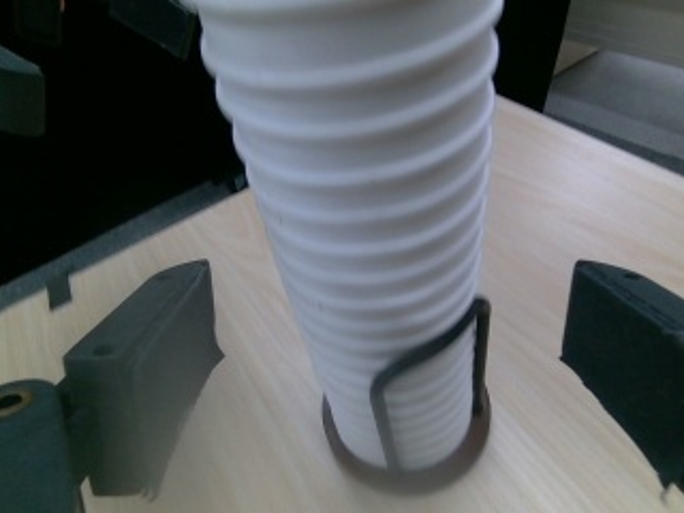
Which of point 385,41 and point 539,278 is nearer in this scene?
point 385,41

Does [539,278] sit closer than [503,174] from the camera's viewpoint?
Yes

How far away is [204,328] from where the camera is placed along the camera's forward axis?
8.8 cm

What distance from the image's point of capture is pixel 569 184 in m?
0.431

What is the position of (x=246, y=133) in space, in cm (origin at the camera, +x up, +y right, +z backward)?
(3.5, -2.7, -13.3)

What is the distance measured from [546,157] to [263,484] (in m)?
0.392

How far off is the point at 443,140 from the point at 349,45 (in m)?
0.038

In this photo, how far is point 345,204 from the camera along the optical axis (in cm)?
13.7

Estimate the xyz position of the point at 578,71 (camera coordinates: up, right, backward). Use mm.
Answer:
(701, 894, -1736)

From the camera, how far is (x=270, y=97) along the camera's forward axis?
11.8 centimetres

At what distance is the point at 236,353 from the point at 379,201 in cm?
26.4

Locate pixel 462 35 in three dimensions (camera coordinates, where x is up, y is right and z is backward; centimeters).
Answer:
(5.4, 2.9, -11.2)

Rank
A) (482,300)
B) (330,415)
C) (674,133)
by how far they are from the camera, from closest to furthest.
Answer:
(482,300), (330,415), (674,133)

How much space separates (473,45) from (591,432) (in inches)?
9.99

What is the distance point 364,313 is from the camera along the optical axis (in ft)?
0.564

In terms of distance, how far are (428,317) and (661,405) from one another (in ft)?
0.349

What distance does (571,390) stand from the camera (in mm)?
296

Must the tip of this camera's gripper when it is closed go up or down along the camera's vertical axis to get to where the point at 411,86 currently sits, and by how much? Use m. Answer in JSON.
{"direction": "up", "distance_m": 0.048}

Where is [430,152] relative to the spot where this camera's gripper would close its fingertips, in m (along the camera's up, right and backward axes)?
(0.035, 0.014, -0.016)

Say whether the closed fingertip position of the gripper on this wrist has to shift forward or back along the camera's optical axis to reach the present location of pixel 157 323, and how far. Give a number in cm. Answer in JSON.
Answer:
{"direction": "back", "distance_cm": 3.9}

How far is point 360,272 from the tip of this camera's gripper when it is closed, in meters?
0.045

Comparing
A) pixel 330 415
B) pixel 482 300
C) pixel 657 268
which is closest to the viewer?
pixel 482 300

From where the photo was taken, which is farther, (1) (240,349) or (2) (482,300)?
(1) (240,349)

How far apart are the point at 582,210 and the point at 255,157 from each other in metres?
0.358

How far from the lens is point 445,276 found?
6.59 inches

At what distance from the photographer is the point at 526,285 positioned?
0.360 metres

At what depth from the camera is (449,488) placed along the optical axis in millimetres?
269
